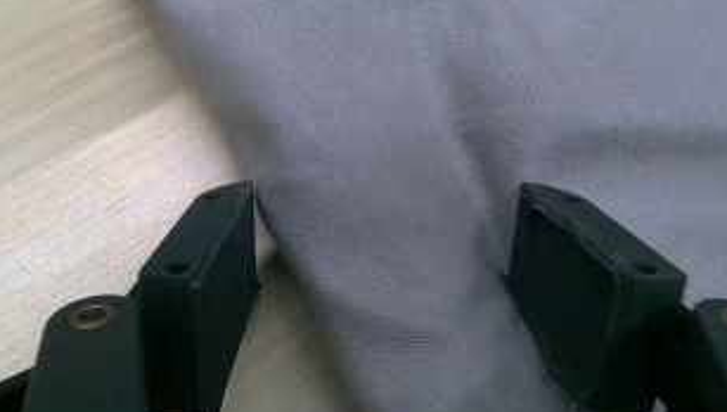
Prompt: Depth to pixel (221, 103), please. In cm, please. Answer in JSON.
Response: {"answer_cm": 9.5}

Prompt: Can you tell me whether pixel (58, 48) or pixel (335, 313) is closer to the camera? Answer in JSON.
Response: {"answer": "pixel (335, 313)"}

Prompt: How far does the camera sit from pixel (408, 240)? In cm, please. Answer in JSON.
Response: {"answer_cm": 9.0}

Prompt: Give me the depth of pixel (600, 24). In cm, please. Answer in JSON.
Response: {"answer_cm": 12.9}

Prompt: What's the camera depth reading for pixel (335, 226)? In cm, please. Answer in JSON.
Response: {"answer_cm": 8.7}

Prompt: Tell me how far into the scene pixel (256, 81) sits, measured from the camera. In cm, please. Answer in JSON.
Response: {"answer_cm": 9.1}

